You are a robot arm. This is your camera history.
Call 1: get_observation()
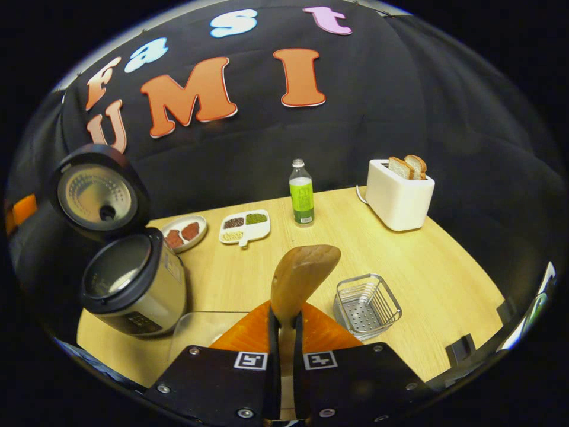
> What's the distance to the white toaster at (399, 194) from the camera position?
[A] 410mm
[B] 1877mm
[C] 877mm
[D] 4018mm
A
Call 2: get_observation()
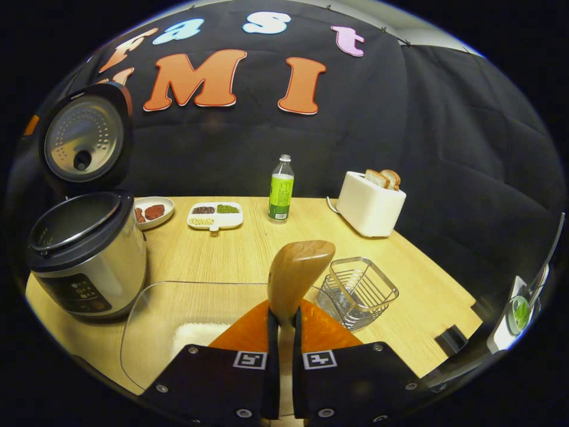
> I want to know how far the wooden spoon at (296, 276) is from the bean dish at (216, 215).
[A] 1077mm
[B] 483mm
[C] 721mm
B
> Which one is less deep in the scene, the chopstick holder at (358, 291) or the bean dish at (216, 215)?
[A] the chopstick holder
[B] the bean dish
A
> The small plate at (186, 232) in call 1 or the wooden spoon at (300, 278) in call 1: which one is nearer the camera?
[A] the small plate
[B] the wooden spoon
B
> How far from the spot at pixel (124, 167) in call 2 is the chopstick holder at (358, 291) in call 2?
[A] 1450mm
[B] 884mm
B
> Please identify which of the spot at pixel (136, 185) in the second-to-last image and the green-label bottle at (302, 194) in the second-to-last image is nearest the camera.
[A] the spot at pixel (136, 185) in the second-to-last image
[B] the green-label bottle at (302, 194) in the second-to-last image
A
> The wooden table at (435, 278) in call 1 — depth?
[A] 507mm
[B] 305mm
B
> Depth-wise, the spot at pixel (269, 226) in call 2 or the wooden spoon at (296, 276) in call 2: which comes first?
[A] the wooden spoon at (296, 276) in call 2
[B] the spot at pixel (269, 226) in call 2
A
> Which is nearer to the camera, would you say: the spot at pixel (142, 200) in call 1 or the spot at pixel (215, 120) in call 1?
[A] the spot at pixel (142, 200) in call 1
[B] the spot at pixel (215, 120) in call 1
A
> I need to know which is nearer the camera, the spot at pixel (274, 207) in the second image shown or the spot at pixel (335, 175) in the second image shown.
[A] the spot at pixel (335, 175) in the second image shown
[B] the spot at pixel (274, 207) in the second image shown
B
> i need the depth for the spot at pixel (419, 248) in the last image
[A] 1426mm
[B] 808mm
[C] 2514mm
B
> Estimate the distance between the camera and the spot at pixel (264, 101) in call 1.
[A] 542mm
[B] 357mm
A
